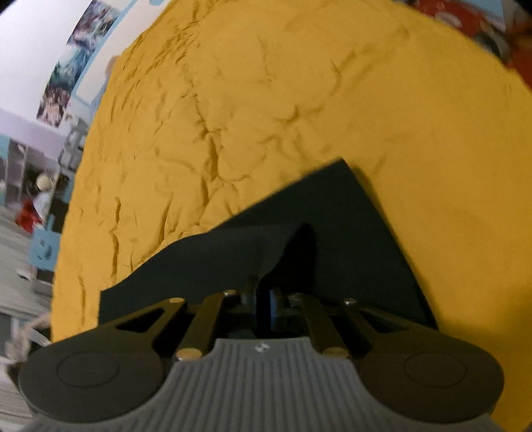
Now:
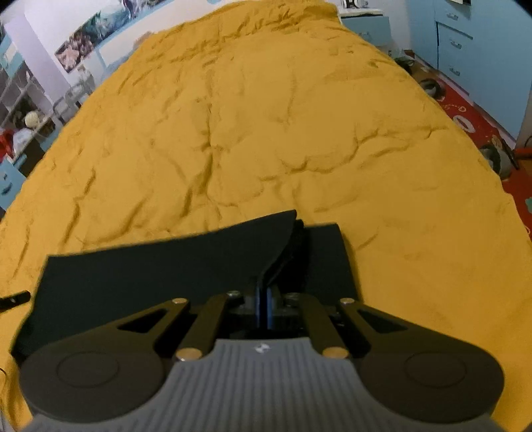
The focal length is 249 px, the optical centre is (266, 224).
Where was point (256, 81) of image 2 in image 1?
[227, 55]
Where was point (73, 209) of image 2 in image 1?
[112, 241]
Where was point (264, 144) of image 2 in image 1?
[254, 109]
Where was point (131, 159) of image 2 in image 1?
[145, 174]
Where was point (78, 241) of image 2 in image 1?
[125, 267]
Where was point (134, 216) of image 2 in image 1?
[164, 224]
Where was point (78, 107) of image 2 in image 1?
[81, 151]
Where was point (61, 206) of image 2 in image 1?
[101, 243]
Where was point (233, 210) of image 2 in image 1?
[247, 182]
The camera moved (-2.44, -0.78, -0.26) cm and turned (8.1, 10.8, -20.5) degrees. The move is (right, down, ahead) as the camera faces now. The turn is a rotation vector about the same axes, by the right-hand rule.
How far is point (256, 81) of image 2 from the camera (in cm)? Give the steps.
Match in image 1: (227, 55)
Lens distortion: too large to triangulate
Estimated depth ≈ 46.8 cm
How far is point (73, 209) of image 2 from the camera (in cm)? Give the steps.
Match in image 1: (112, 241)
Lens distortion: too large to triangulate
Estimated depth ≈ 44.6 cm
